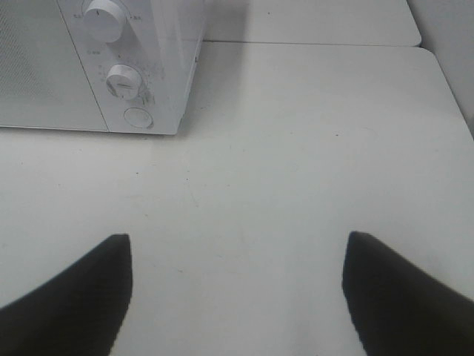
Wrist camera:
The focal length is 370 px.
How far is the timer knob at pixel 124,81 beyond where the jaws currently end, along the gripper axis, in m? About 0.313 meters, forward only.
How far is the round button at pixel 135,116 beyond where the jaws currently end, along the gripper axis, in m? About 0.363 meters, forward only.
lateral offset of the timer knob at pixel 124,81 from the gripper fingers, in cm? 11.7 centimeters left.
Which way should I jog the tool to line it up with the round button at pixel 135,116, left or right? Looks like left.
